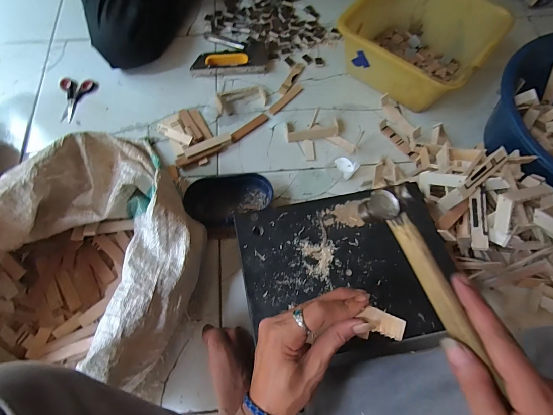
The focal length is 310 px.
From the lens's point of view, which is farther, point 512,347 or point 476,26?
point 476,26

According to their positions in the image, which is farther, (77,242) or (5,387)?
(77,242)

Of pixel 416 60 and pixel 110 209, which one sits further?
pixel 416 60

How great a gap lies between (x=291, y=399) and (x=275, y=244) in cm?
19.1

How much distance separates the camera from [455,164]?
1.705 feet

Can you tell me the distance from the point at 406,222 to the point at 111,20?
26.21 inches

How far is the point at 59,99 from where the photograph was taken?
25.83 inches

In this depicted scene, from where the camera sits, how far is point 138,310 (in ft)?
1.311

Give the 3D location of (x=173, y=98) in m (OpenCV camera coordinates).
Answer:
(-0.232, -0.244, 0.693)

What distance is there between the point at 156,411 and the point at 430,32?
0.865m

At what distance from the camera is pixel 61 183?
0.451 metres

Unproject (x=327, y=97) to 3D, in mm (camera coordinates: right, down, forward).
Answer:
(110, -241, 689)

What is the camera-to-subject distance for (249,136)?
649 millimetres

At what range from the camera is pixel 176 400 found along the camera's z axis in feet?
1.540

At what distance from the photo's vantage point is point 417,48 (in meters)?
0.724

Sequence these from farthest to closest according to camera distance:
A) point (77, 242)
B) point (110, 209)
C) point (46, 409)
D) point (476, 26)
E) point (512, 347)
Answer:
point (476, 26)
point (77, 242)
point (110, 209)
point (46, 409)
point (512, 347)

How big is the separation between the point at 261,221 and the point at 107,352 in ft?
0.824

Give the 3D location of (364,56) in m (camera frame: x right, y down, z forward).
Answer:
(0.175, -0.302, 0.632)

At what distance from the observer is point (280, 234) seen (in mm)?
436

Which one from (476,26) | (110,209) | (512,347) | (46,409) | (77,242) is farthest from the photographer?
(476,26)

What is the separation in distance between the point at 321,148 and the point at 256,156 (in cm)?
13.2

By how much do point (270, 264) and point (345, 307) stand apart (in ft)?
0.484

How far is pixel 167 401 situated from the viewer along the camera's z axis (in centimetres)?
46.9
